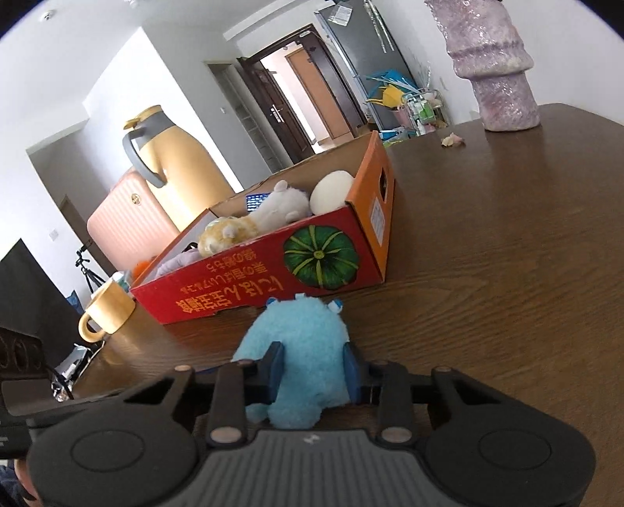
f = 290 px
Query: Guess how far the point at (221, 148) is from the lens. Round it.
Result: 266cm.
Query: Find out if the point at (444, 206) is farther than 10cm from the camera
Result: Yes.
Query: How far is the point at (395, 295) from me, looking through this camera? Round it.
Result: 20cm.
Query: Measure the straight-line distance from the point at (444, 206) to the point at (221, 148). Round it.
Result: 292cm.
